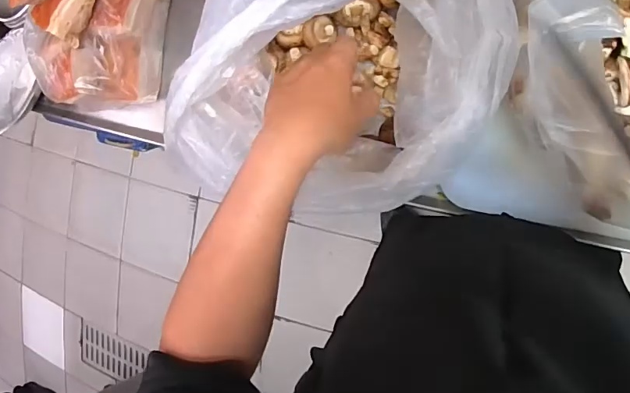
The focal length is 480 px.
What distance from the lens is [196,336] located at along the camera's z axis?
1.193 ft

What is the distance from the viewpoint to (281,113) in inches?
15.42

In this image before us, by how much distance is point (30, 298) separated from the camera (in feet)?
6.441

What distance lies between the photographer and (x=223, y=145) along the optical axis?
0.445m

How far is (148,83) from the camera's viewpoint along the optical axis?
56.3 centimetres

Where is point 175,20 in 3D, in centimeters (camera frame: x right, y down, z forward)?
(-19.2, -22.7, 59.0)

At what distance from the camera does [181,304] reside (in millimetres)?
374

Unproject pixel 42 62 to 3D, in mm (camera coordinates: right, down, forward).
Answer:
(-345, -155, 509)

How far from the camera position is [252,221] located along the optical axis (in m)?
0.374

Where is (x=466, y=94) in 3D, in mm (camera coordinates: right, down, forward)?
(125, -85, 378)

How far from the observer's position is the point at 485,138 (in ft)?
1.441

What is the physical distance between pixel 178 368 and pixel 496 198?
33.0 centimetres

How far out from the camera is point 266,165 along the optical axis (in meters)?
0.378
